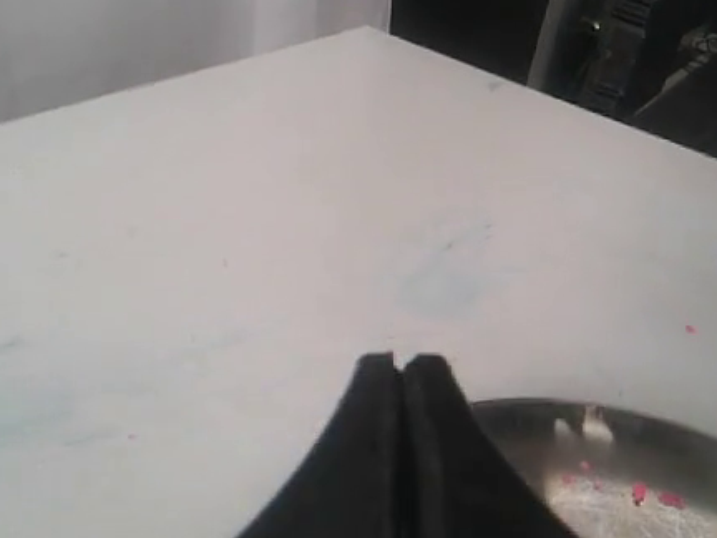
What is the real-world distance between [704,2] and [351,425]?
10.828 ft

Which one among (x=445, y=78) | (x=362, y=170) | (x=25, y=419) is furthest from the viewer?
(x=445, y=78)

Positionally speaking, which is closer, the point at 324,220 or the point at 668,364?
the point at 668,364

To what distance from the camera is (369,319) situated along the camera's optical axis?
1.301 feet

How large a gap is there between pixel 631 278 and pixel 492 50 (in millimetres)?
1796

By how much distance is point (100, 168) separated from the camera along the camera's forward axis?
0.49 m

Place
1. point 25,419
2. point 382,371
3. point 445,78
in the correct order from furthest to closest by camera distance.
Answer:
point 445,78 → point 25,419 → point 382,371

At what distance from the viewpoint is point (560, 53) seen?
2272mm

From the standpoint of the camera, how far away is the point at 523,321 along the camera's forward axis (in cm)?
41.1

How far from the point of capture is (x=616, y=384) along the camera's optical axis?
0.38 metres

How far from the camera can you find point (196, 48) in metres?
0.65

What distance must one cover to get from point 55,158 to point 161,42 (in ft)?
0.55

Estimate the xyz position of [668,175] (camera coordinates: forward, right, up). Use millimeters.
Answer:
(595, 229, 69)

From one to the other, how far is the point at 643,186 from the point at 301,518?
21.30 inches

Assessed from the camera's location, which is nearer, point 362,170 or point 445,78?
point 362,170

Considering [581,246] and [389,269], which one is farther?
[581,246]

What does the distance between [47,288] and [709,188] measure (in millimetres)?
450

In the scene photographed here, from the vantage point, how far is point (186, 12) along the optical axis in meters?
0.62

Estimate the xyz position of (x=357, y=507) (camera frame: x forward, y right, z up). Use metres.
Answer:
(0.080, 0.000, -0.022)

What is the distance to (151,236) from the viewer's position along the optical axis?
434 millimetres

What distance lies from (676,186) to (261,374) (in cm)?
36.6

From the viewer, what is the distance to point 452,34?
6.883 ft

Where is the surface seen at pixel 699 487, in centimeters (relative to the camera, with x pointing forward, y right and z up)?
(32.0, 13.1, -8.3)
